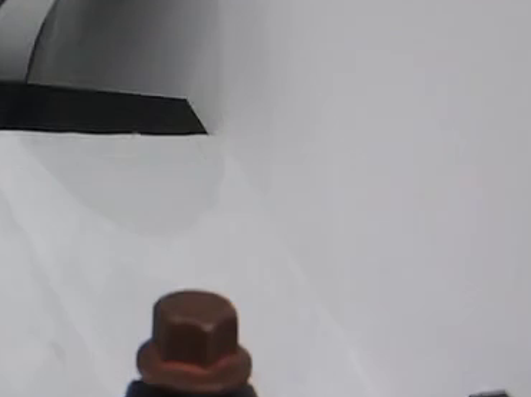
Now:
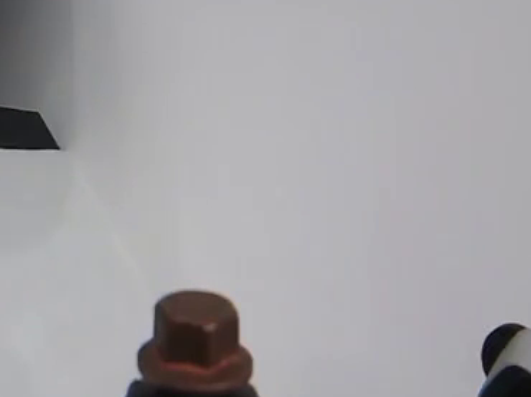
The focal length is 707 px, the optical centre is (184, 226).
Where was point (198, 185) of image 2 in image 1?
[351, 162]
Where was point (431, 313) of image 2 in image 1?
out of view
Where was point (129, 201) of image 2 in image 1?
[279, 182]
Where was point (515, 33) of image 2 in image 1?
out of view
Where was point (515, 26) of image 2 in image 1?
out of view
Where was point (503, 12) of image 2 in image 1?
out of view
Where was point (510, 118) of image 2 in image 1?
out of view
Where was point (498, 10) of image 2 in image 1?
out of view
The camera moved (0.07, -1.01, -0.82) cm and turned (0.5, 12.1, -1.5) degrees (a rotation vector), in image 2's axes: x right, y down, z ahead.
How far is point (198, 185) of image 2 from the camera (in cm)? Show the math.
In image 1: (351, 162)
Lens distortion: small
Without the rotation = (351, 162) rotated by (-0.5, -12.1, 1.5) degrees = (200, 172)
Disparity in y = 172 - 185 = -13 px
Pixels from centre = 172 - 226 = -54 px
Depth = (focal length * move down - pixels from centre * move ahead) / disparity = (707 * (-1.01) - (-54) * (-0.82)) / (-13) = (-714.07 - 44.28) / (-13) = -758.35 / (-13) = 58.3 cm
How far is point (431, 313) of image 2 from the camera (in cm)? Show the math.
In image 1: out of view, so can't triangulate
Depth by eye ≈ 50.1 cm
